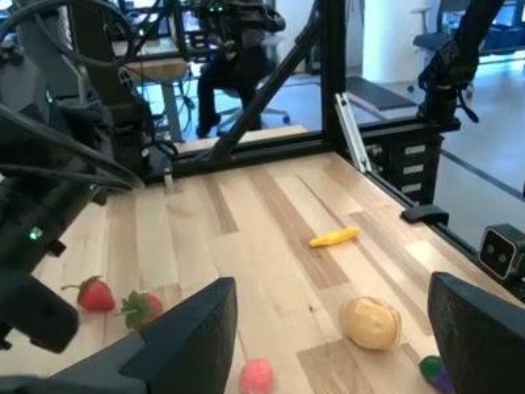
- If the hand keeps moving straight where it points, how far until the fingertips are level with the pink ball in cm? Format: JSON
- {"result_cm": 17.9}
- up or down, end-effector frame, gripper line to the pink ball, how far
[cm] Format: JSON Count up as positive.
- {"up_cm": -17.5}
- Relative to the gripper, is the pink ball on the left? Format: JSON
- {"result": true}
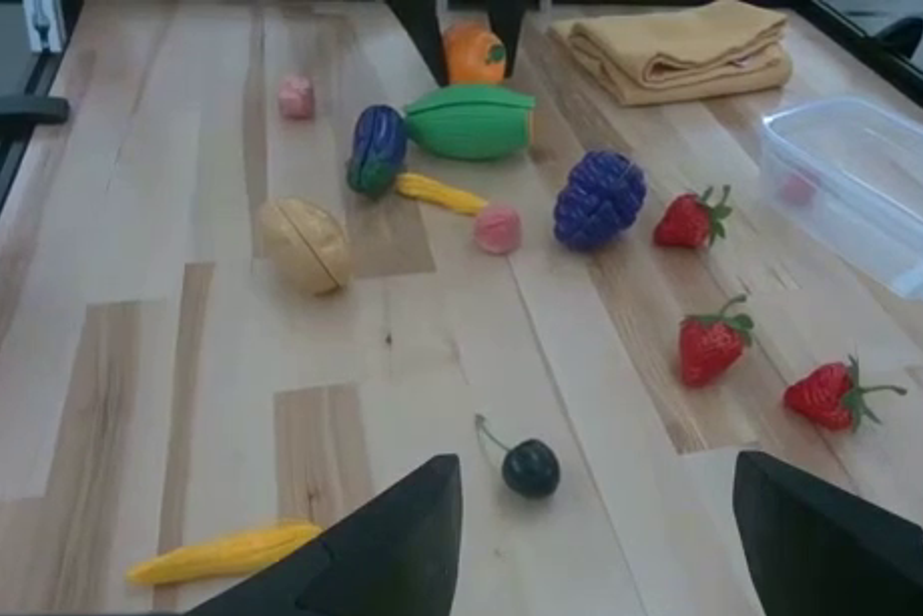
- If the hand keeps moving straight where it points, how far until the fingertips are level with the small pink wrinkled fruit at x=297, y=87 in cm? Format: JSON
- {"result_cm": 40.3}
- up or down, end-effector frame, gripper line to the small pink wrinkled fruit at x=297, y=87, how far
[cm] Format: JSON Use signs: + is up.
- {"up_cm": 7.9}
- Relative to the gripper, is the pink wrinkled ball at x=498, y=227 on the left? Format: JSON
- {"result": true}
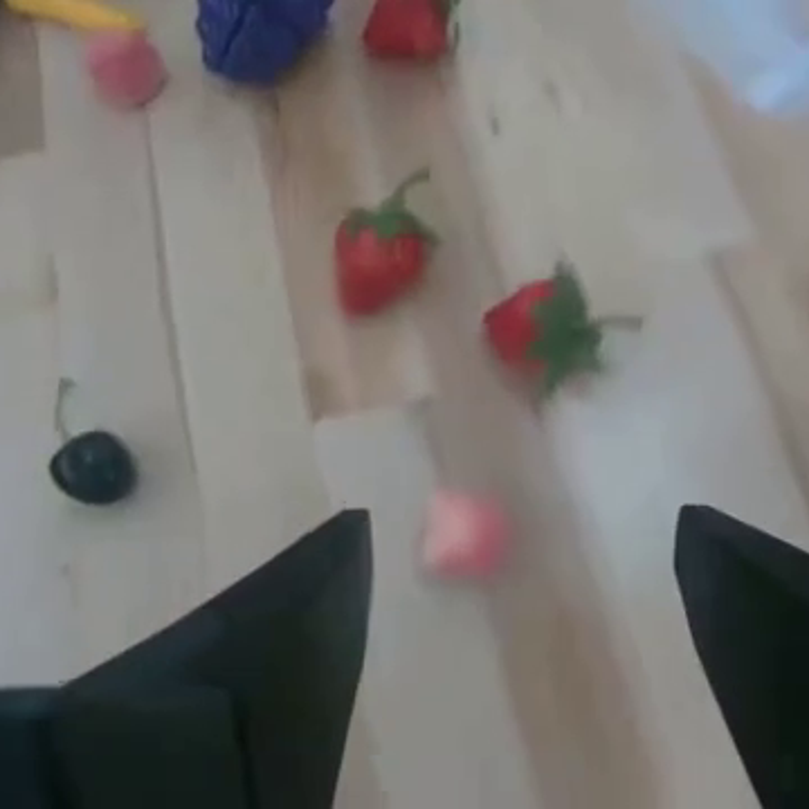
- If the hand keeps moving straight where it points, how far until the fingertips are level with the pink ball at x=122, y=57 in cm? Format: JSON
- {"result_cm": 22.5}
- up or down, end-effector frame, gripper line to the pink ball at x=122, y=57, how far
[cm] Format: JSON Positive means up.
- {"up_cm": 8.6}
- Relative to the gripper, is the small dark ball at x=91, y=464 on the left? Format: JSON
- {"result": true}
